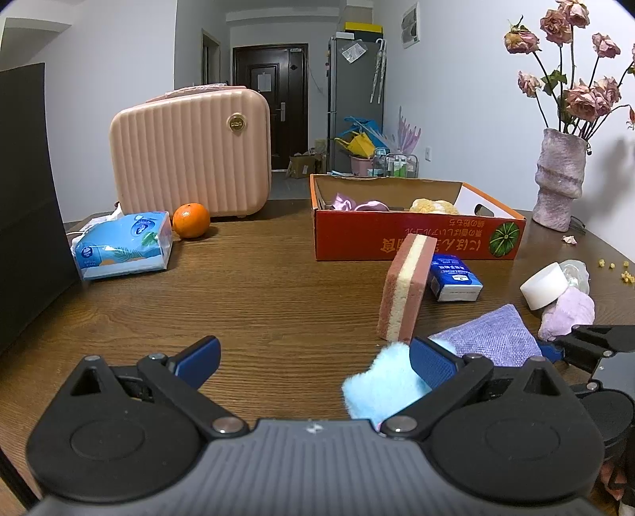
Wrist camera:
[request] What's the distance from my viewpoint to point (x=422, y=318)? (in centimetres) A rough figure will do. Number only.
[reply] 29
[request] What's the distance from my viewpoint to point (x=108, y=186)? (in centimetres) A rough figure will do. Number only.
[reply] 241
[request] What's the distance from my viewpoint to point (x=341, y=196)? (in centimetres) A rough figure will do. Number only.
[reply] 45
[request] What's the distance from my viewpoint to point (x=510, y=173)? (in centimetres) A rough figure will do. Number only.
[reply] 98
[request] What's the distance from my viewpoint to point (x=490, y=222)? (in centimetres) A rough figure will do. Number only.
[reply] 37
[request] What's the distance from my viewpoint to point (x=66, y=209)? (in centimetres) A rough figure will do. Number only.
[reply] 243
